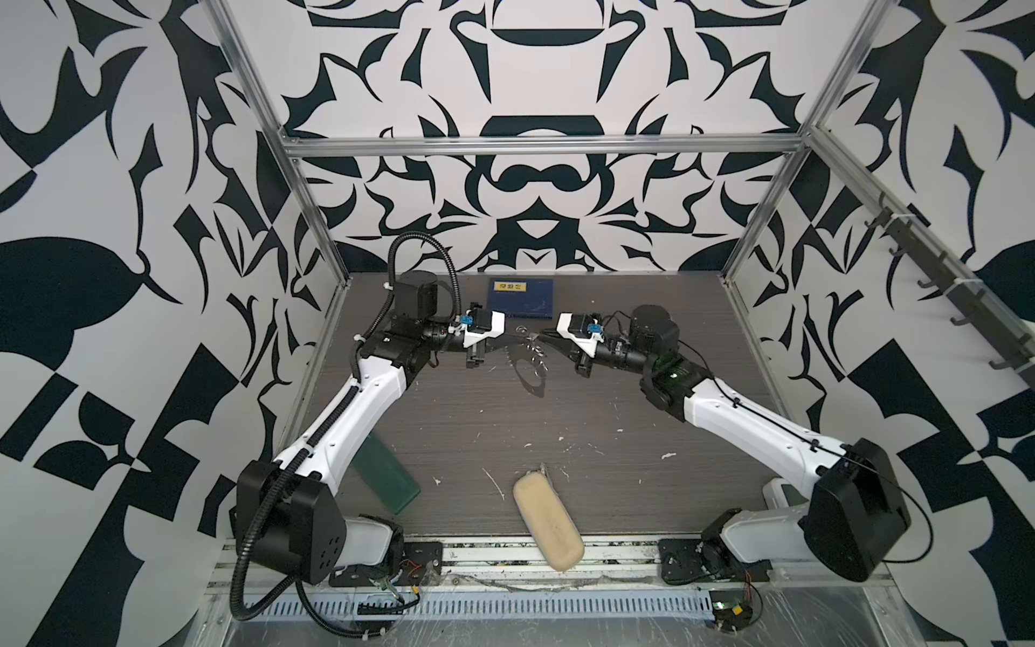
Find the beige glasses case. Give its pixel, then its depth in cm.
(554, 528), 75.3 cm
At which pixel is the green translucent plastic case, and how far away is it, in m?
(397, 489), 0.834 m
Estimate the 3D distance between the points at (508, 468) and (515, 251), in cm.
62.0
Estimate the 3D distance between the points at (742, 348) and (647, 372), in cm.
59.7
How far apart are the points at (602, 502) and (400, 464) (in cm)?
43.1
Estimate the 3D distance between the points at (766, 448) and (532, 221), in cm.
81.1
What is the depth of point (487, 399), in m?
0.97
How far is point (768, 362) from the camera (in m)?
1.10
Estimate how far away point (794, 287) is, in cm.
99.4
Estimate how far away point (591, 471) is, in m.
0.87
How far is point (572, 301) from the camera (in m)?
1.14
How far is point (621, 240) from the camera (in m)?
1.19
